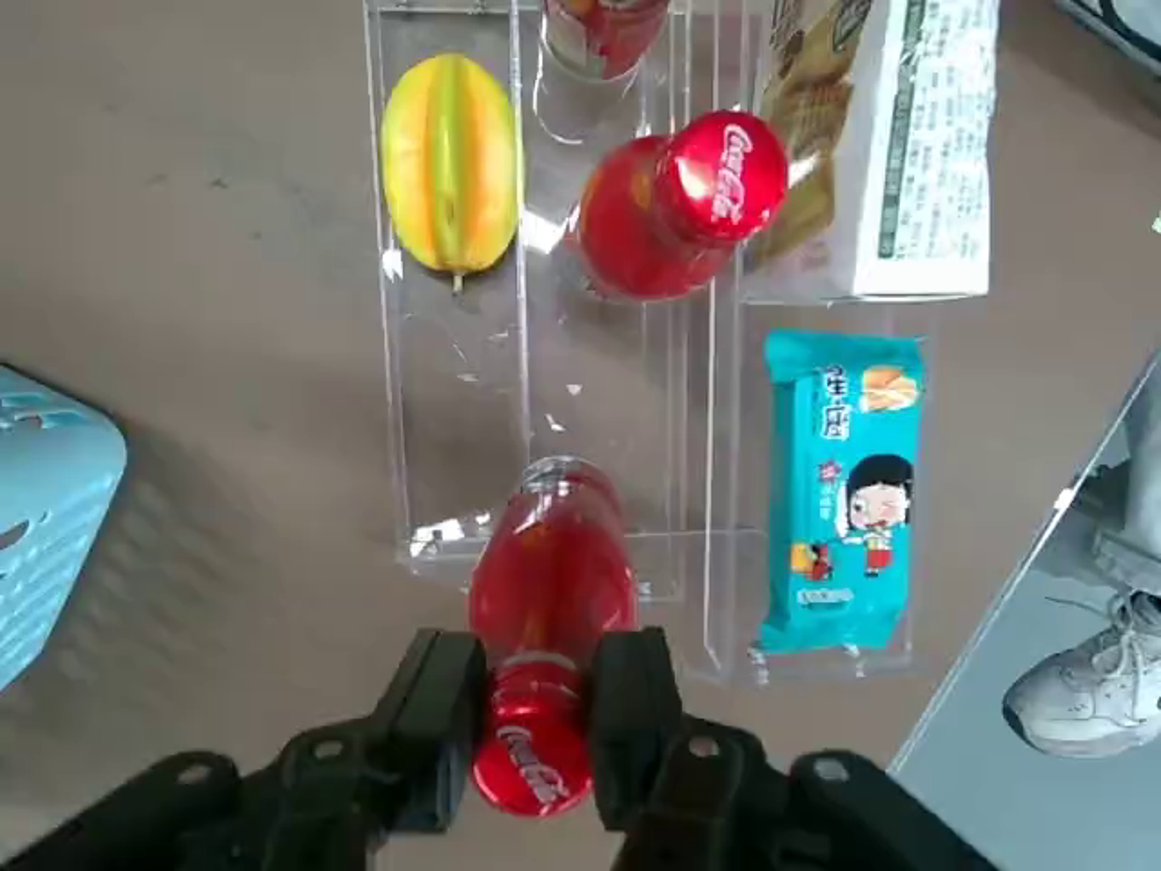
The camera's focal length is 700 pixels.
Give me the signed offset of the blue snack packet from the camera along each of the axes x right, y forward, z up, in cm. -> (8.8, 24.7, -1.6)
